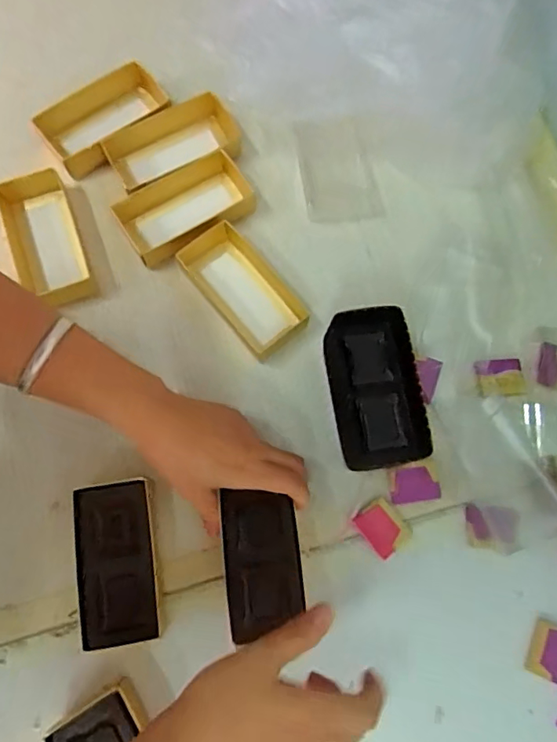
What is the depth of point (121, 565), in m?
0.378
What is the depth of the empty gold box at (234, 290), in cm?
45.8
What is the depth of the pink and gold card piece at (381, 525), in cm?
41.7
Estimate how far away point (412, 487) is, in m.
0.422
